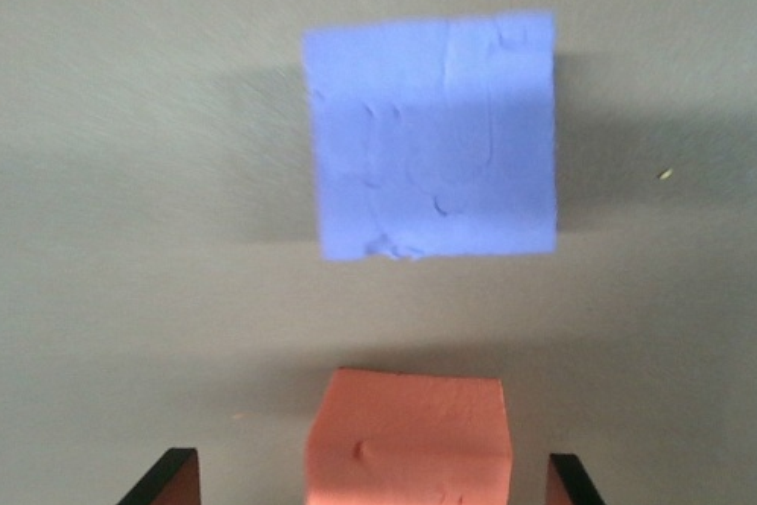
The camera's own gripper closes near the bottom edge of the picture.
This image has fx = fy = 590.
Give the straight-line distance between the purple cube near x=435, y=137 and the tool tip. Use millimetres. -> Something like 97 millimetres.
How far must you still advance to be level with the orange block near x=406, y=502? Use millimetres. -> Around 7 millimetres forward.
